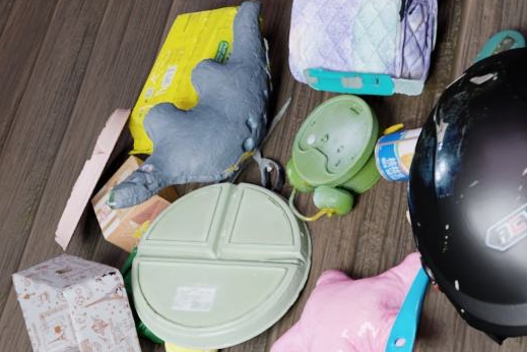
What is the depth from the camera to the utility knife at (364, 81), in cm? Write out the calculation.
Opposite edges: (306, 78), (423, 88)
Real span across the line of sight ≈ 13.6 cm
Span in the image = √((423 - 306)² + (88 - 78)²) = 117 px
Focal length ≈ 930 px
Distance from the camera = focal length · real span / span in the image = 930 · 13.6 / 117 = 108.1 cm
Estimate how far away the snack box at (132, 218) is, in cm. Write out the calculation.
Opposite edges: (174, 187), (122, 249)
Real span across the line of sight ≈ 11.4 cm
Span in the image = √((174 - 122)² + (249 - 187)²) = 81 px
Distance from the camera = focal length · real span / span in the image = 930 · 11.4 / 81 = 130.9 cm
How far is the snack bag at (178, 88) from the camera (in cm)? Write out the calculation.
Opposite edges: (217, 8), (143, 155)
Real span across the line of sight ≈ 23.5 cm
Span in the image = √((217 - 143)² + (155 - 8)²) = 165 px
Distance from the camera = focal length · real span / span in the image = 930 · 23.5 / 165 = 132.5 cm
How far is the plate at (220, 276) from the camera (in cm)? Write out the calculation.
Opposite edges: (130, 265), (311, 263)
Real span across the line of sight ≈ 21.7 cm
Span in the image = √((311 - 130)² + (265 - 263)²) = 181 px
Distance from the camera = focal length · real span / span in the image = 930 · 21.7 / 181 = 111.5 cm
